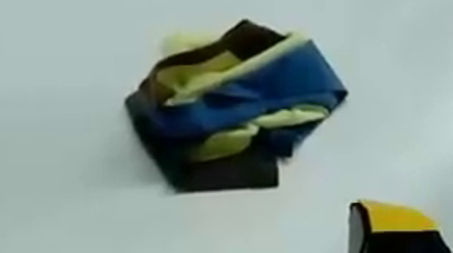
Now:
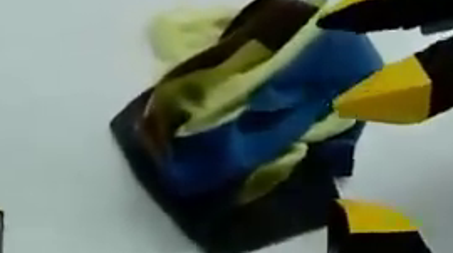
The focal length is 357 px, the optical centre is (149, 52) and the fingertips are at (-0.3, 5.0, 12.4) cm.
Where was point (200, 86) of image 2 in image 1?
[186, 75]
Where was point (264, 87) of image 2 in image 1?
[230, 82]
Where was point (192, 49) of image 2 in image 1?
[181, 50]
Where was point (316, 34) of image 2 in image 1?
[278, 54]
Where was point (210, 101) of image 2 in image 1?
[190, 85]
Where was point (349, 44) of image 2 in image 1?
[307, 65]
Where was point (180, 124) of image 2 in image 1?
[168, 98]
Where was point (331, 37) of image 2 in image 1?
[290, 59]
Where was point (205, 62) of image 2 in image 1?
[190, 60]
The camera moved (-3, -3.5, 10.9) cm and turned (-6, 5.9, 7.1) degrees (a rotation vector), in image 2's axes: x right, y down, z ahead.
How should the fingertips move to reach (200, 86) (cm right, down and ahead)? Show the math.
Same point in image 1: (186, 75)
Lens distortion: small
Without the rotation = (186, 75) rotated by (6, -5.9, -7.1) degrees = (149, 35)
Parallax in x = 149 - 200 = -51 px
Pixels from centre = 149 - 149 = 0 px
Depth = (focal length * move right - pixels from centre * move ahead) / parallax = (357 * (-3) - 0 * 10.9) / (-51) = (-1071 - 0) / (-51) = -1071 / (-51) = 21.0 cm
Right of the camera = (x - centre x) * depth / focal length = (200 - 149) * 21.0 / 357 = 3.0 cm
Down from the camera = (y - centre y) * depth / focal length = (86 - 52) * 21.0 / 357 = 2.0 cm
Offset = (right, down, depth) - fingertips = (3.0, 2.0, 21.0) - (-0.3, 5.0, 12.4) = (3.3, -3.0, 8.6) cm
Between the fingers? no
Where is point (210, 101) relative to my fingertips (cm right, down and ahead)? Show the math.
Same point in image 1: (190, 85)
Lens distortion: small
Without the rotation = (190, 85) rotated by (6, -5.9, -7.1) degrees = (154, 44)
Parallax in y = 44 - 101 = -57 px
Pixels from centre = 44 - 52 = -8 px
Depth = (focal length * move down - pixels from centre * move ahead) / parallax = (357 * (-3.5) - (-8) * 10.9) / (-57) = (-1249.5 - (-87.2)) / (-57) = -1162.3 / (-57) = 20.4 cm
Right of the camera: about 3.6 cm
Down from the camera: about 2.9 cm
Offset = (right, down, depth) - fingertips = (3.6, 2.9, 20.4) - (-0.3, 5.0, 12.4) = (3.9, -2.1, 8.0) cm
Between the fingers? no
